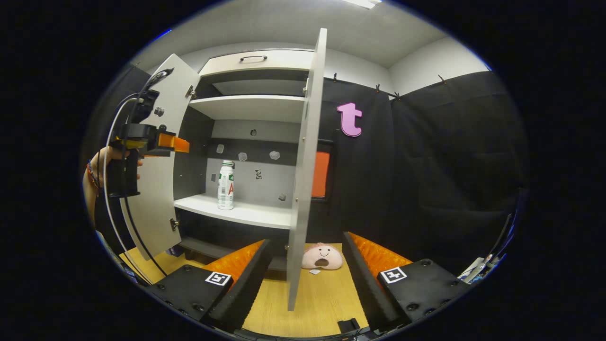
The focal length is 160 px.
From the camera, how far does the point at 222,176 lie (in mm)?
505

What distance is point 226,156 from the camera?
71.9 cm

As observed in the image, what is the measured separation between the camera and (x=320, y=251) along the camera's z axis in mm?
618

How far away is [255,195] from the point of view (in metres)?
0.74

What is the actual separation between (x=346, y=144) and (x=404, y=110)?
2.236 ft

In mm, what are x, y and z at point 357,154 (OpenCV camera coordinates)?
(372, -158, 977)

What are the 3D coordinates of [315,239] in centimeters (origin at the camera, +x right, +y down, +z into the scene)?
(7.9, 50.4, 94.2)

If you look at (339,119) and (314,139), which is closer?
(314,139)

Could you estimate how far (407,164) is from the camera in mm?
923

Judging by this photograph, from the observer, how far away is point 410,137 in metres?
0.91

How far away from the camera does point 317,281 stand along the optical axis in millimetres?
510

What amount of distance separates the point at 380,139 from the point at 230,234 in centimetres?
118.6

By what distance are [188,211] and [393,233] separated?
131.2cm

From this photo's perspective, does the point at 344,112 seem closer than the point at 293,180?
No

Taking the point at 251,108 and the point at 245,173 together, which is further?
the point at 245,173

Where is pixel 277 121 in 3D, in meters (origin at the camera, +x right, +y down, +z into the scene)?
(-0.135, -0.316, 0.730)

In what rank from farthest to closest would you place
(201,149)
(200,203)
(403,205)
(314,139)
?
(403,205) > (201,149) > (200,203) > (314,139)

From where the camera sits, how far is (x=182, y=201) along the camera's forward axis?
449 millimetres

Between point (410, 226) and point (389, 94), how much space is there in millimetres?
1275

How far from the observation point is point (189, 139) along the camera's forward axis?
0.50 meters

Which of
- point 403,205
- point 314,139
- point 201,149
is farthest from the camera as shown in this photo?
point 403,205

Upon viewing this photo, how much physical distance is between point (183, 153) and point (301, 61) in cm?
65.4

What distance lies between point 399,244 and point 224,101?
4.696 feet
